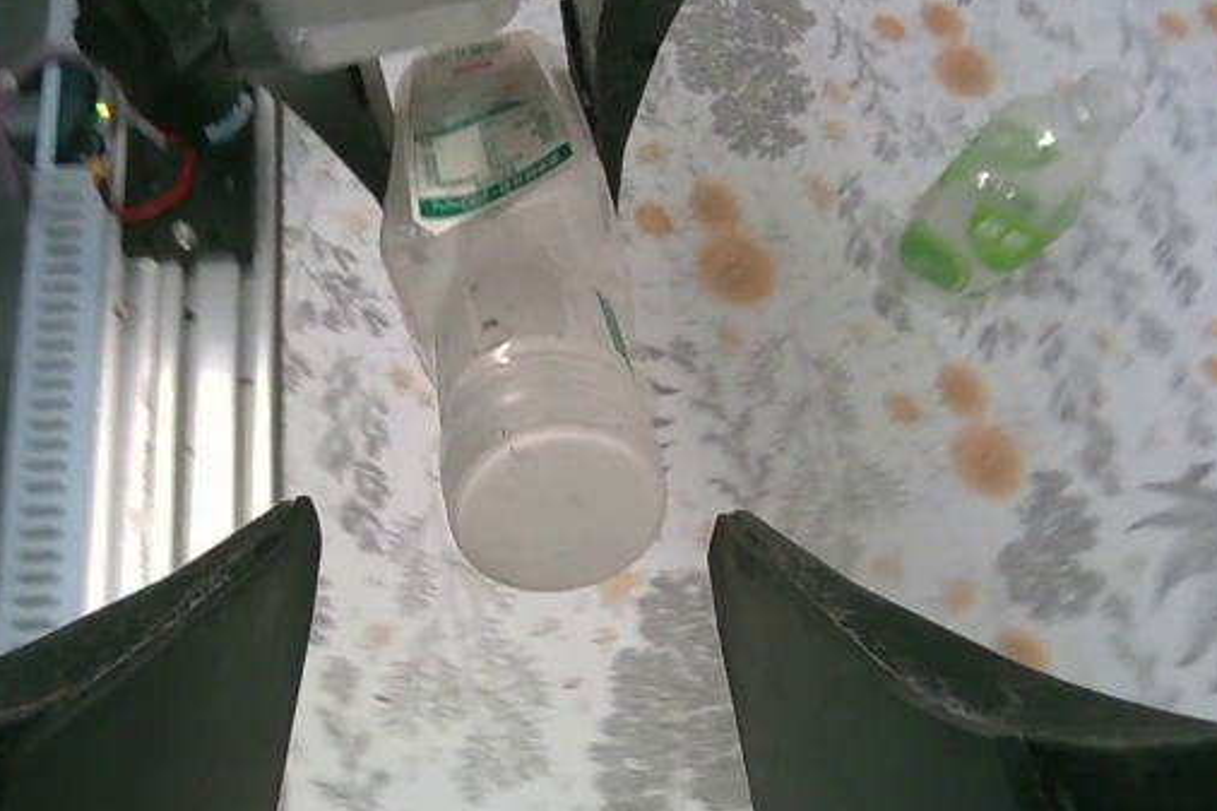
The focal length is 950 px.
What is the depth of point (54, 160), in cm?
52.6
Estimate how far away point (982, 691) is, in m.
0.077
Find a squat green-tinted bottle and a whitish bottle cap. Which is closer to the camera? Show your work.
Squat green-tinted bottle: at (1001, 196), depth: about 44.8 cm
Whitish bottle cap: at (549, 484), depth: about 16.1 cm
Comparison: 16.1 < 44.8
Closer to the camera: whitish bottle cap
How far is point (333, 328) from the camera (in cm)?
50.8
